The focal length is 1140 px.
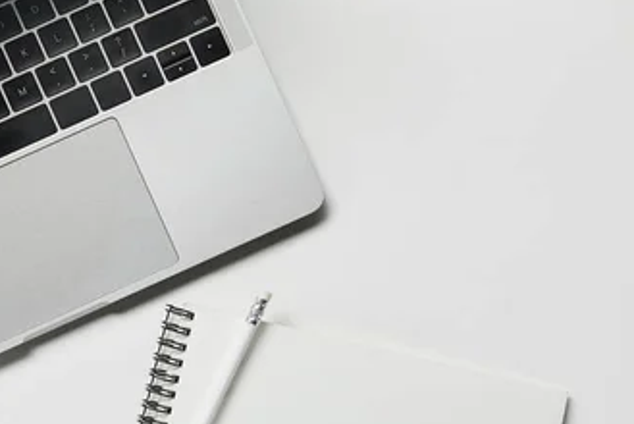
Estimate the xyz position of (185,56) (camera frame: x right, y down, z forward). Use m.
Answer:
(-0.08, -0.10, 0.71)

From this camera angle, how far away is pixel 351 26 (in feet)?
2.51

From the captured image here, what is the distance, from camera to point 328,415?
28.7 inches

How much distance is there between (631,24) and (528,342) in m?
0.22

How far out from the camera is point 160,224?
2.32ft

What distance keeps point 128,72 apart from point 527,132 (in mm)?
262

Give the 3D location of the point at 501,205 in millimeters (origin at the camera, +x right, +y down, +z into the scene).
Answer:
(121, -4, 754)

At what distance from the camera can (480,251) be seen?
75 cm

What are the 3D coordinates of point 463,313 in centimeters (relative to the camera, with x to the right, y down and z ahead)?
(9, 7, 74)

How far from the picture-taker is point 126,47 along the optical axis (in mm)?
709

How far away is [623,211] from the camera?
0.76m

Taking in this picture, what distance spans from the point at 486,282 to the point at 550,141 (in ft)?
0.33

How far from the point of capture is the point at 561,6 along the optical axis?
77 cm

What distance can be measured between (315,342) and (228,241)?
87 mm

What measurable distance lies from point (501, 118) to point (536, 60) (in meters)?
0.04

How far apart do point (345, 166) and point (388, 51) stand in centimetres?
8

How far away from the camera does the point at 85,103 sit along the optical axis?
707 mm

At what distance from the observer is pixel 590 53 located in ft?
2.52
